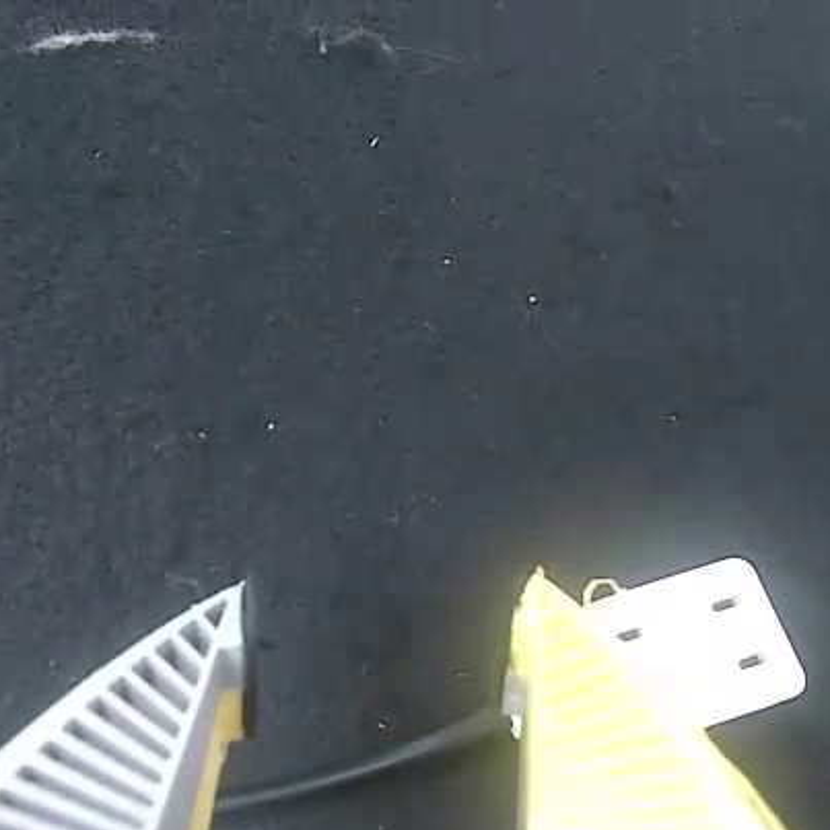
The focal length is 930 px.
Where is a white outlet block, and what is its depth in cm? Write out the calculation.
Position in the image: (701, 633)
Opposite edges: (669, 576), (724, 721)
Size in pixels = √((724 - 669)² + (721 - 576)²) = 155 px
Real size ≈ 2.9 cm
Distance from the camera = focal length · real size / size in pixels = 930 · 2.9 / 155 = 17.4 cm
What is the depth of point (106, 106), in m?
0.246
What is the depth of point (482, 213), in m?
0.246
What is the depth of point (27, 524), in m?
0.195
